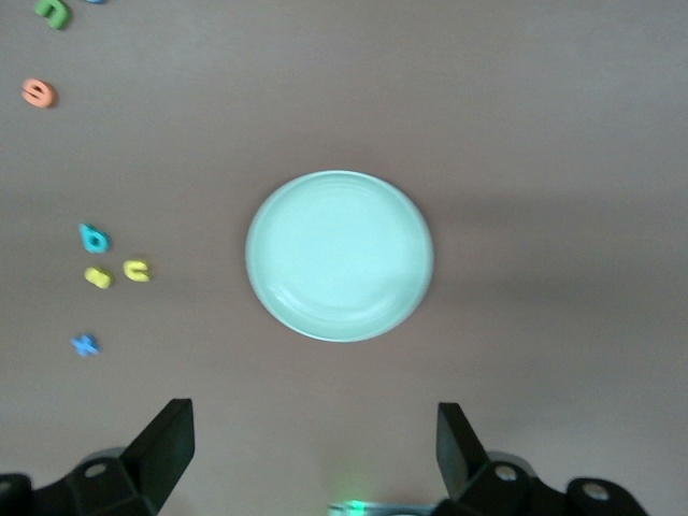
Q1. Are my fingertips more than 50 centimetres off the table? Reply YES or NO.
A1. NO.

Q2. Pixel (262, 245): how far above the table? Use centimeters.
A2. 1.6 centimetres.

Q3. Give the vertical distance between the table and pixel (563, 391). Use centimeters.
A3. 0.0 centimetres.

